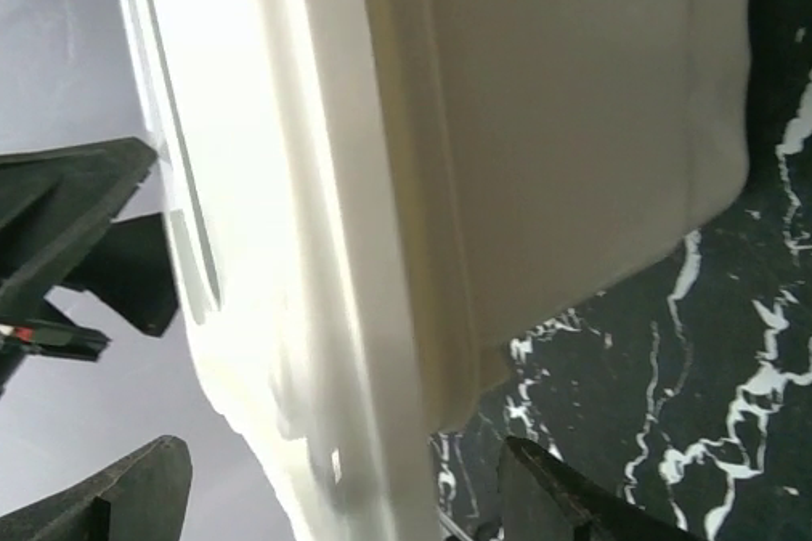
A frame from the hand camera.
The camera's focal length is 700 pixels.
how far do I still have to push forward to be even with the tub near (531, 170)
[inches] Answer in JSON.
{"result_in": 2.2}
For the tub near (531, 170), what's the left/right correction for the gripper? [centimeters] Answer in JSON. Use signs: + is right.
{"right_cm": 4.5}
